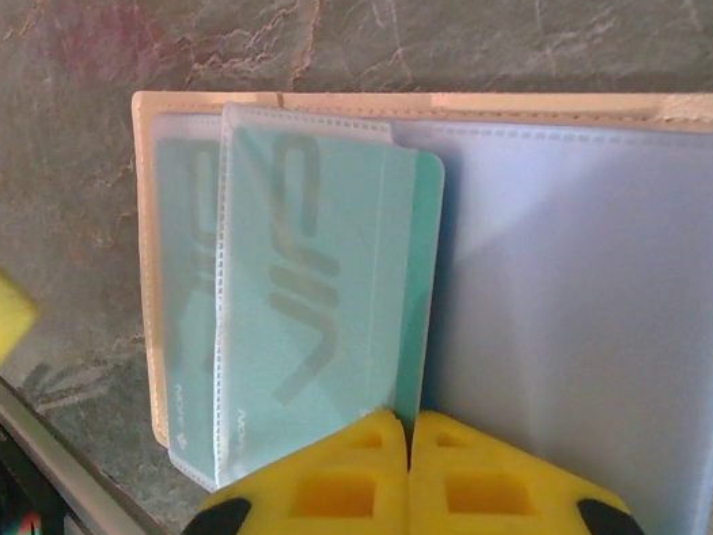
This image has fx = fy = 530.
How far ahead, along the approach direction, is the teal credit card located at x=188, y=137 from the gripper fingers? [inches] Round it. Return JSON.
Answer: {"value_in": 2}
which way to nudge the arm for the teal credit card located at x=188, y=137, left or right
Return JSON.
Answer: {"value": "left"}
